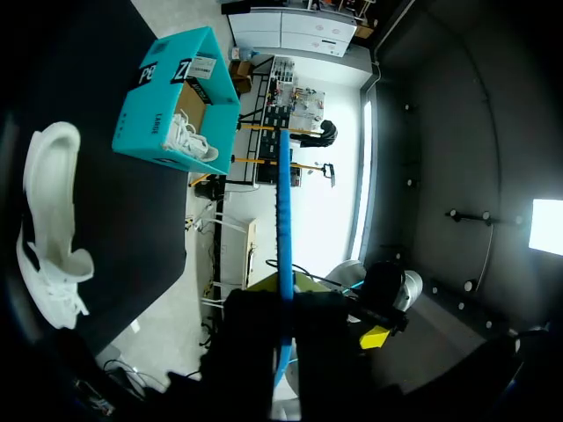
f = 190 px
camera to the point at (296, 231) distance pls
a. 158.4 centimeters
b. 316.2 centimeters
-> b.
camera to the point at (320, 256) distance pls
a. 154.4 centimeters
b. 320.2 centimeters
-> b.
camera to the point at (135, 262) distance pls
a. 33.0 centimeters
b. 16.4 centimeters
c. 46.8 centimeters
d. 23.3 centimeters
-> a.
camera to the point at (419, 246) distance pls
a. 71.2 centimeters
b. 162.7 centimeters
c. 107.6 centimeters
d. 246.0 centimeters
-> d.
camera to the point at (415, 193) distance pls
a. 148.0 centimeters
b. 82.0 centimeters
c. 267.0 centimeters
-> c.
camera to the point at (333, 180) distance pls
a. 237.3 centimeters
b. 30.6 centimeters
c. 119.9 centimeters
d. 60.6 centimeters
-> a.
